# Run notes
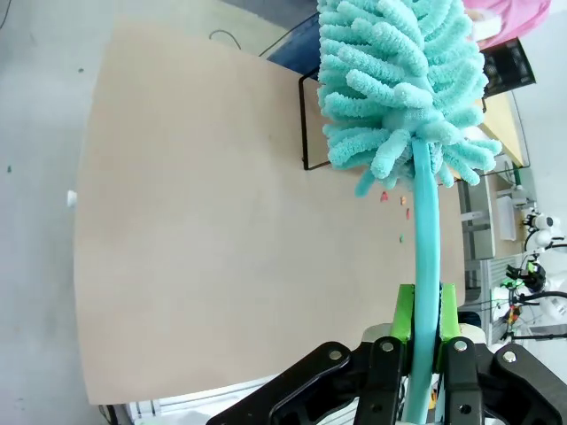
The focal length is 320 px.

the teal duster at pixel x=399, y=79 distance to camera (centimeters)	12.2
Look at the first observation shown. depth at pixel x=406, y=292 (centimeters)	13.1
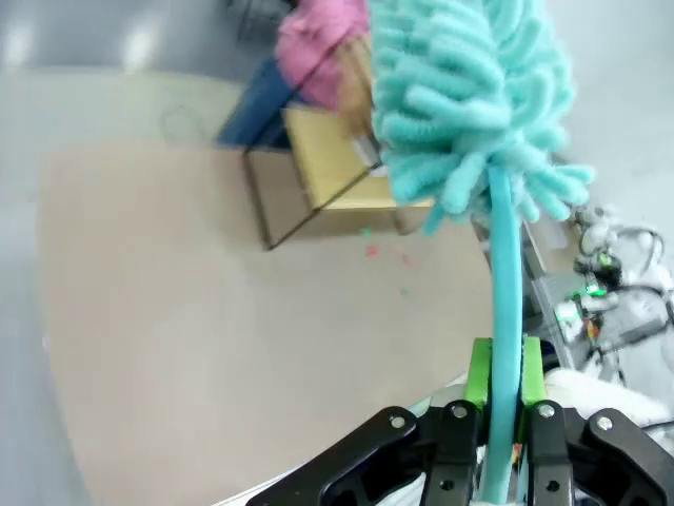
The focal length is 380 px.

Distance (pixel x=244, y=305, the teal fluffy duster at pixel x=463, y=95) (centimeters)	65.4
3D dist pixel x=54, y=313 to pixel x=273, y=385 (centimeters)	41.4
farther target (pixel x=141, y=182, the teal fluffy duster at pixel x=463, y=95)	pixel x=141, y=182
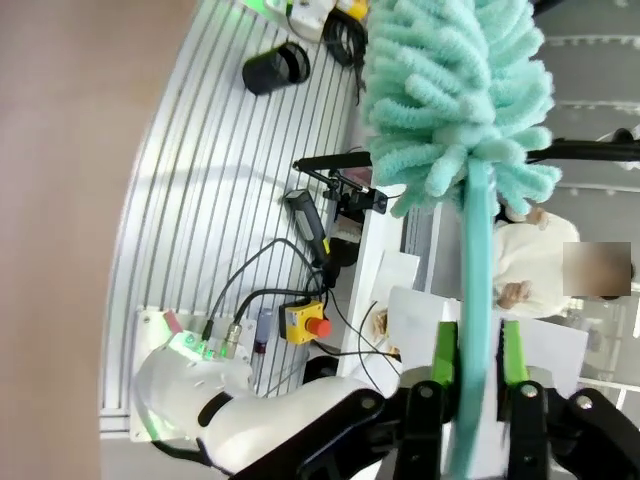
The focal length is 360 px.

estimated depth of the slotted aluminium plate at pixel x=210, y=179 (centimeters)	53.5
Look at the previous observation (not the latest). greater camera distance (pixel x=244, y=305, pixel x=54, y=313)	pixel x=244, y=305
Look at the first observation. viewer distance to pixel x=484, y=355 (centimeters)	9.1
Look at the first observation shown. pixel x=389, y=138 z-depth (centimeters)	12.5
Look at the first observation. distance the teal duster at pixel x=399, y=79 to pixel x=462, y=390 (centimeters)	12.0
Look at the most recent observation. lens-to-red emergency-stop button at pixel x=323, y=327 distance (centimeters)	68.8
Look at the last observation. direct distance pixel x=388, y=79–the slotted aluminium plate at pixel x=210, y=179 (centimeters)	46.1
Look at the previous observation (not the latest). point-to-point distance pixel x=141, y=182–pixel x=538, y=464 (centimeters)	71.1
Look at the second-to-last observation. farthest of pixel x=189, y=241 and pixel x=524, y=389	pixel x=189, y=241
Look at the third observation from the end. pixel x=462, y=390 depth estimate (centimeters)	7.4
